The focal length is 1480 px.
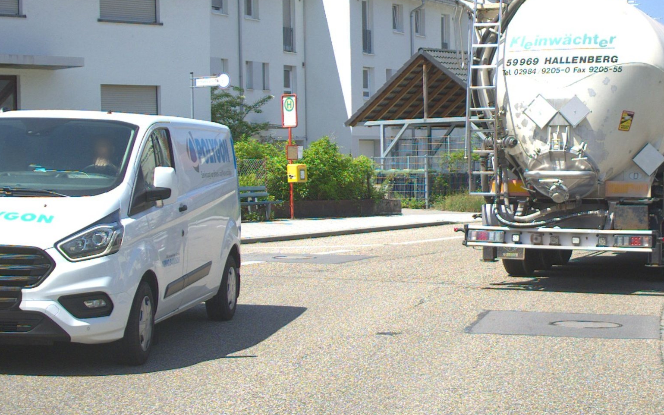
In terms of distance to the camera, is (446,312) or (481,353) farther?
(446,312)

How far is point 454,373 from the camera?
11.1 meters

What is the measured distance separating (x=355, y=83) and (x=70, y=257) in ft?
155

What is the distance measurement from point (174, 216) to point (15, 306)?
65.8 inches

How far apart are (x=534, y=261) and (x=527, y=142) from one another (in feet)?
8.94

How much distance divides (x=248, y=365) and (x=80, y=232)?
168cm

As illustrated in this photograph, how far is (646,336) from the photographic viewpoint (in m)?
13.6

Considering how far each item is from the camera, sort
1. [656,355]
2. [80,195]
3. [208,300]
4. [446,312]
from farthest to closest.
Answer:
[446,312] → [208,300] → [656,355] → [80,195]

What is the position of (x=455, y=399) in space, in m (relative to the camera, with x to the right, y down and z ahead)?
(0.83, 1.28, 9.95)

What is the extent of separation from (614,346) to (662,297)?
196 inches

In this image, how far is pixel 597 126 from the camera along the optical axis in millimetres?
17433

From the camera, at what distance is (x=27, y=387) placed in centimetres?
1005

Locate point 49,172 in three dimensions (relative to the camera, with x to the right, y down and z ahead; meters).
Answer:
(-2.47, -0.30, 12.95)

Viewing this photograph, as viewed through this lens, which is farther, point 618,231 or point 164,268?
point 618,231

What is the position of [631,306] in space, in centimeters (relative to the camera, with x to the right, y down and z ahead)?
(334, 110, 1648)

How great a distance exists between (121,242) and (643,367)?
4.15 metres

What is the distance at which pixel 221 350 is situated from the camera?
12.4 meters

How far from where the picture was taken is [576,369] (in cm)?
1142

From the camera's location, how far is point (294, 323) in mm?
14389

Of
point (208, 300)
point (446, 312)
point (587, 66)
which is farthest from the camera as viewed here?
point (587, 66)

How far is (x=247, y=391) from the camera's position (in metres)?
10.1

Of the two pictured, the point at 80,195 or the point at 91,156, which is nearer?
the point at 80,195

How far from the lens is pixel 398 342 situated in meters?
13.0
